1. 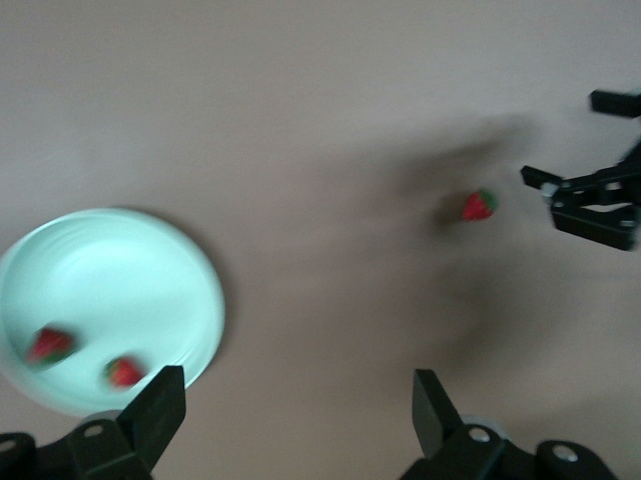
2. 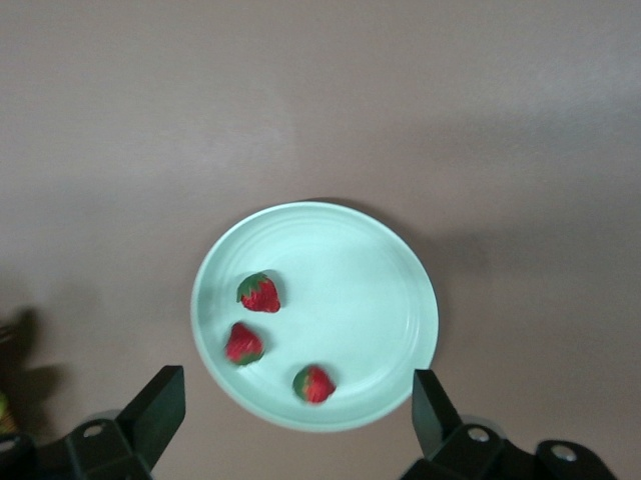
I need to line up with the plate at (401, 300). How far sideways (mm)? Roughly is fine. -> right 73 millimeters
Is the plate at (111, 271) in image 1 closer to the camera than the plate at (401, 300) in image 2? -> no
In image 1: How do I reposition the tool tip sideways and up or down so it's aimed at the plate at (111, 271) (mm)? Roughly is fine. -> left 193 millimeters / up 18 millimeters
